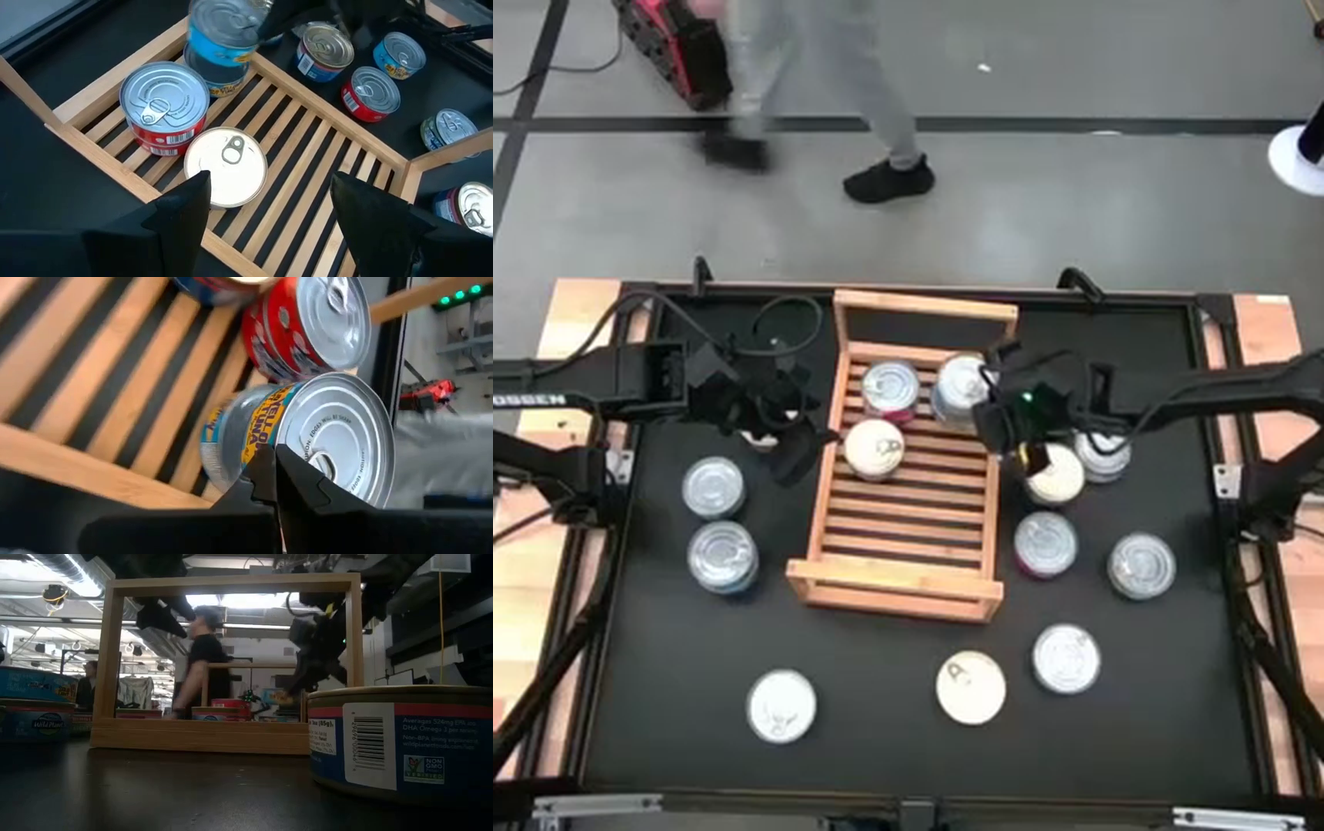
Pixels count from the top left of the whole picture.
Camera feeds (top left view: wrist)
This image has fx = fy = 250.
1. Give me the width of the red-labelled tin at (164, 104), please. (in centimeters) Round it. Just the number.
9
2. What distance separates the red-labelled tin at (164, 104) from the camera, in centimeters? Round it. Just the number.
25
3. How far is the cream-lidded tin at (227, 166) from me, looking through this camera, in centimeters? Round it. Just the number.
26
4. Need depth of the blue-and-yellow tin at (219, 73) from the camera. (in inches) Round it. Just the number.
12
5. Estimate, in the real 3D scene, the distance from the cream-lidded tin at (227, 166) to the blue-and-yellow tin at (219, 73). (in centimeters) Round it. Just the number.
11
